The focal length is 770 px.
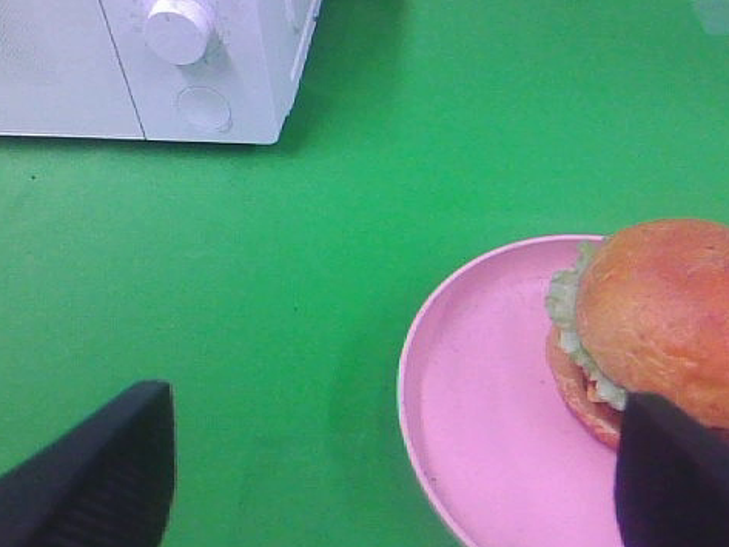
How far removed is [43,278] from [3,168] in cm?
11.5

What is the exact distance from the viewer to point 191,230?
0.49 m

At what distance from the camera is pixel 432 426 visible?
1.259ft

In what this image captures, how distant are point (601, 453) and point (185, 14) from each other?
1.064ft

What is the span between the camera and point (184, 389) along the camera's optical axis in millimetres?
412

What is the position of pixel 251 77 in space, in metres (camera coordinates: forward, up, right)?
(0.482, 0.123, -0.070)

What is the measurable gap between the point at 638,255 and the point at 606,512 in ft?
0.39

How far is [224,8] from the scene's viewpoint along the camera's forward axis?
1.465 feet

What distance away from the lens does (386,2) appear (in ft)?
2.14

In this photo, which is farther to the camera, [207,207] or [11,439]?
[207,207]

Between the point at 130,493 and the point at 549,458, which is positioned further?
the point at 549,458

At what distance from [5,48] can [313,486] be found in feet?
1.07

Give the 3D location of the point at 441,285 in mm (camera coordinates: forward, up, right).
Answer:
(413, -7, 41)

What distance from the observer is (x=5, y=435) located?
0.40 metres

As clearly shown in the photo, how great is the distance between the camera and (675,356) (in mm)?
294

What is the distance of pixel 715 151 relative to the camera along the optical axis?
501mm

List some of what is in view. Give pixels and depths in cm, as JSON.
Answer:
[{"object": "burger", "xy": [689, 324], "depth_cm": 29.5}]

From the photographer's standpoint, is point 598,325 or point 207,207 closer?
point 598,325
